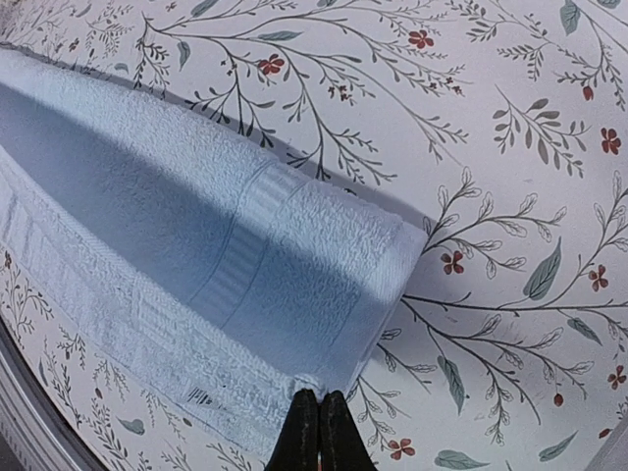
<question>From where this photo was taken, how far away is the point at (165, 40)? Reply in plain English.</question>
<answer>The picture puts the point at (165, 40) at a depth of 20.8 cm.</answer>
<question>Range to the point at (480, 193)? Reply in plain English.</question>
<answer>In camera coordinates, the point at (480, 193) has a depth of 15.2 cm.</answer>
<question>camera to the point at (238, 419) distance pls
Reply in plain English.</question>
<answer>The distance from the camera to the point at (238, 419) is 16.3 cm.</answer>
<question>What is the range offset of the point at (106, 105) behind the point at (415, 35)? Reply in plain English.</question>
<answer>How much farther the point at (106, 105) is than the point at (415, 35) from the camera: 4.2 cm.</answer>
